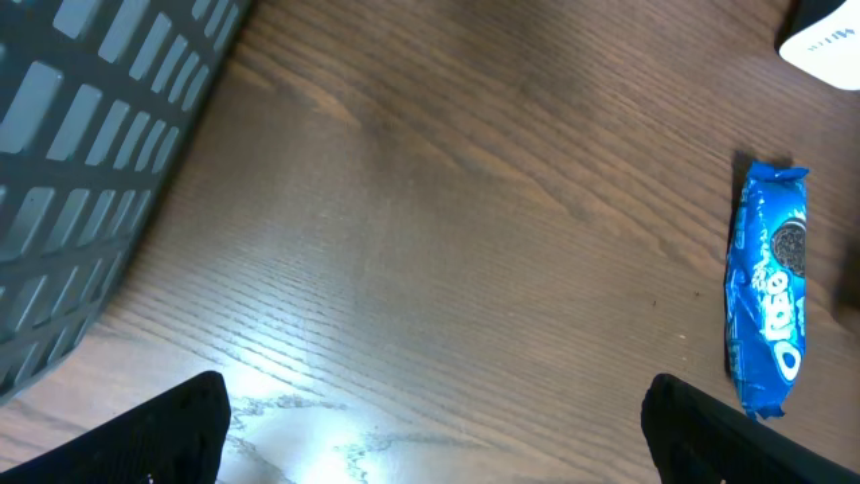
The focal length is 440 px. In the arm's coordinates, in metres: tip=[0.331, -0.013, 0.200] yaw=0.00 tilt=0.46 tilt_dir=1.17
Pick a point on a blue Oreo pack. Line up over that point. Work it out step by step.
Blue Oreo pack: at (766, 270)
Where the gripper would land: (372, 282)
Gap right in the picture ≈ 0.296 m
Gap up in the picture ≈ 0.006 m
Picture right, in the arm's axes = (cos(yaw), sin(yaw)) = (cos(0.00), sin(0.00)) = (1.000, 0.000)
Picture up, in the arm's axes = (-sin(yaw), cos(yaw)) = (0.000, 1.000)
Move = gap right * picture right + gap up * picture up = 0.296 * (1.000, 0.000) + 0.006 * (0.000, 1.000) = (0.296, 0.006) m
New position = tip + move = (0.331, -0.013) + (0.296, 0.006) = (0.627, -0.007) m
Distance to move = sqrt(0.296^2 + 0.006^2) = 0.296 m
Already lined up (within 0.02 m)? 0.296 >= 0.02, so no
